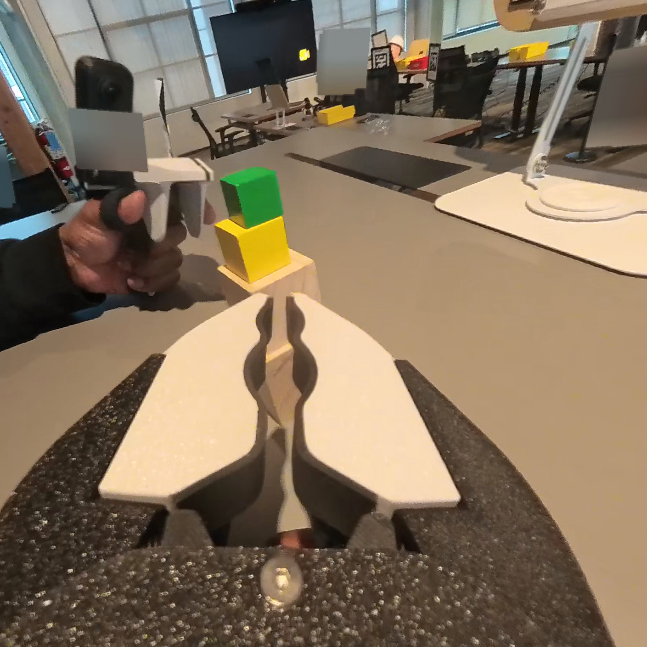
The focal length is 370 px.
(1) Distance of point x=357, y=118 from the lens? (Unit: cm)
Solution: Roughly 338.1 cm.
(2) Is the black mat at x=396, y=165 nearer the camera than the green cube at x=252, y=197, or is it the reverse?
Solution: The green cube.
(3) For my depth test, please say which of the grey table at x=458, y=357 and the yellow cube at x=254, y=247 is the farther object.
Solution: It's the grey table.
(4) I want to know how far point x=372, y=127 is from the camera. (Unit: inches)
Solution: Approximately 116.3 in.
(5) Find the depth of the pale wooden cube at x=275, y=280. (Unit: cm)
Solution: 17.5 cm or so.
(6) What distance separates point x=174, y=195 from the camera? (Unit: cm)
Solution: I'd estimate 29.7 cm.
